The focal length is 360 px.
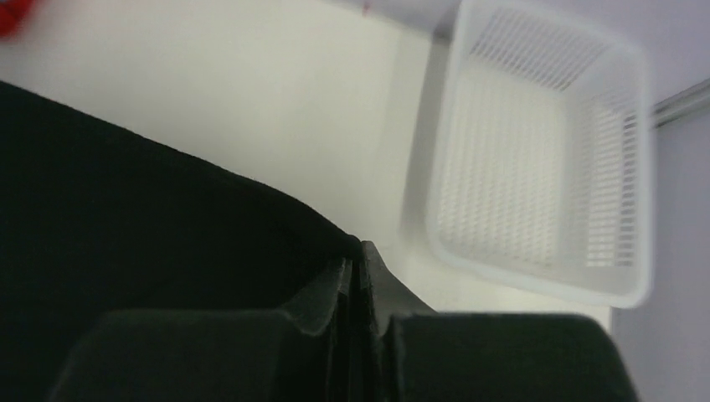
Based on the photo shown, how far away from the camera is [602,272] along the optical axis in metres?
0.45

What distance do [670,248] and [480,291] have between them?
274 millimetres

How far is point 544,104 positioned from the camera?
53.5 cm

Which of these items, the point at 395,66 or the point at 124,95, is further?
the point at 395,66

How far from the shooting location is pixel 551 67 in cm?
53.2

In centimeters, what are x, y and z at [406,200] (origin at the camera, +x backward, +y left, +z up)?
(-46.6, -6.2, 0.6)

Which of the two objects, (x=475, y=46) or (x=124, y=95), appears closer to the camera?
(x=124, y=95)

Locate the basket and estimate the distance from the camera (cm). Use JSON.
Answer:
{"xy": [536, 151], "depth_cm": 51.9}

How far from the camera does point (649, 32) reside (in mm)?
475

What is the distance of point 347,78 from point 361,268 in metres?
0.41

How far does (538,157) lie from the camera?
517 mm

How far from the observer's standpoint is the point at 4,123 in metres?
0.34

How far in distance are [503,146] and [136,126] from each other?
1.541 ft

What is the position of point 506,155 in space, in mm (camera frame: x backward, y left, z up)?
(-507, -209, 70)

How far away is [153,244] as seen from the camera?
0.35 m

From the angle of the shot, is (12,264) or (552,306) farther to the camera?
(552,306)

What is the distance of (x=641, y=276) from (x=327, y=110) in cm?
41.8

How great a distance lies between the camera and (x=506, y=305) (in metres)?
0.47
